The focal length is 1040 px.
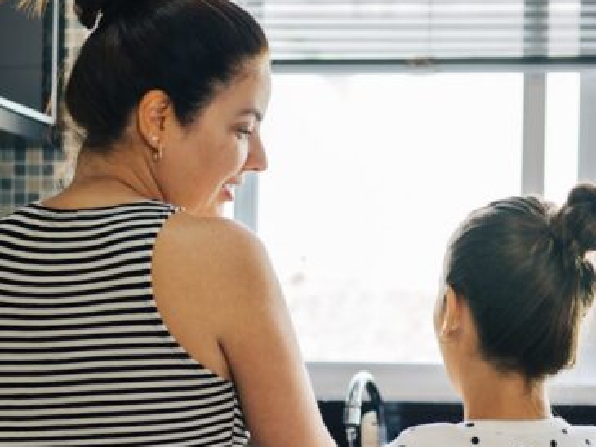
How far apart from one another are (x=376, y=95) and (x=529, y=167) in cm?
35

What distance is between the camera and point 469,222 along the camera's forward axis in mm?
1229

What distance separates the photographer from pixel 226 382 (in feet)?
2.71

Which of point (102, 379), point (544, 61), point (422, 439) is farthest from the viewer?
point (544, 61)

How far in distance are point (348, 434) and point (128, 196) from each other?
911 millimetres

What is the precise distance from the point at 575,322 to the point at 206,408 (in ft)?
1.83

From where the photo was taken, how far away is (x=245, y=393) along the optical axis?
0.83 metres

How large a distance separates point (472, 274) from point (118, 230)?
1.71 feet

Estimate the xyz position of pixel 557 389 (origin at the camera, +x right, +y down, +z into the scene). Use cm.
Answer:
(51, 33, 200)

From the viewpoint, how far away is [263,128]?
7.23ft

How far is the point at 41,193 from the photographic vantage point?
6.93ft

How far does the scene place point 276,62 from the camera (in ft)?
6.88

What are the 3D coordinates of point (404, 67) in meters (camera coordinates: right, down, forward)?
(0.21, -0.31, 2.05)

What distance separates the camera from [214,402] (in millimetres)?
820

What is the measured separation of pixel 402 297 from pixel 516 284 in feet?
3.09

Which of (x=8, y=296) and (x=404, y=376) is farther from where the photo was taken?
(x=404, y=376)

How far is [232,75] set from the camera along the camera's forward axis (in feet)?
2.97

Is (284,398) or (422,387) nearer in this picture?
(284,398)

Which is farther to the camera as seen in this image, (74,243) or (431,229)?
(431,229)

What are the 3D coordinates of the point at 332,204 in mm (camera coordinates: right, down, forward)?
(72, -39, 2174)

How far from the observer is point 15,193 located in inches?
83.7

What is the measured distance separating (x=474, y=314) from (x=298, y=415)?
41cm

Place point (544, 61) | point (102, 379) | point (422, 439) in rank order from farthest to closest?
1. point (544, 61)
2. point (422, 439)
3. point (102, 379)
